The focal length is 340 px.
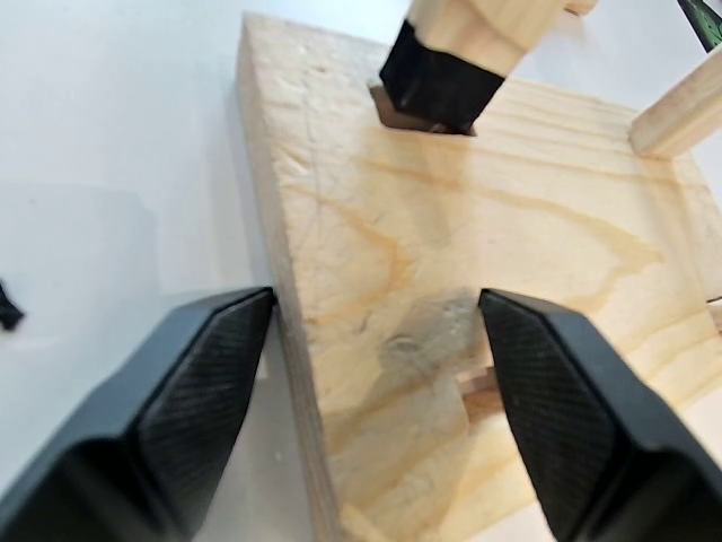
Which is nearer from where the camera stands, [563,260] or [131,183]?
[131,183]

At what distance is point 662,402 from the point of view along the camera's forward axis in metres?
0.06

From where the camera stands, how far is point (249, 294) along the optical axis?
83 millimetres

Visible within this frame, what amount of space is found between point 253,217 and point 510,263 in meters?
0.08

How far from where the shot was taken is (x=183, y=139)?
102 mm

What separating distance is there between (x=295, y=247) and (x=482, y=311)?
0.06m

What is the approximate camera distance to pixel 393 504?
7.6 centimetres

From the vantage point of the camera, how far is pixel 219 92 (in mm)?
113

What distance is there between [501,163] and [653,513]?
0.349 feet

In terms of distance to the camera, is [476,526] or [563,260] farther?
[563,260]

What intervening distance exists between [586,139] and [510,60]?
6.9cm

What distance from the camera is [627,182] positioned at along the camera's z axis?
0.507 feet

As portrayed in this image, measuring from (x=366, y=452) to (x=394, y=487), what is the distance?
0.01 meters

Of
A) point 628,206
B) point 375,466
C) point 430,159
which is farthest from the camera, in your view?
point 628,206

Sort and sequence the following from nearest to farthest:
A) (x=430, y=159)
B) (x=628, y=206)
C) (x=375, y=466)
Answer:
(x=375, y=466) → (x=430, y=159) → (x=628, y=206)

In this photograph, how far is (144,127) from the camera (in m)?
0.10

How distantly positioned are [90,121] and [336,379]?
0.10 meters

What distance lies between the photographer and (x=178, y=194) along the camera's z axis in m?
0.10

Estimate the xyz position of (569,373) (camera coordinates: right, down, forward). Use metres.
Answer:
(0.035, 0.015, 0.060)

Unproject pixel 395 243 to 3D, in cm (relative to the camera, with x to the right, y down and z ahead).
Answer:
(0.8, -1.2, 9.6)

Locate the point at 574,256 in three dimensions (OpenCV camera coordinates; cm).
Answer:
(7.5, -1.1, 12.4)

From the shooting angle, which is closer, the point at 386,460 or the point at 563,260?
the point at 386,460

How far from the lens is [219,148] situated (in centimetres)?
10.7
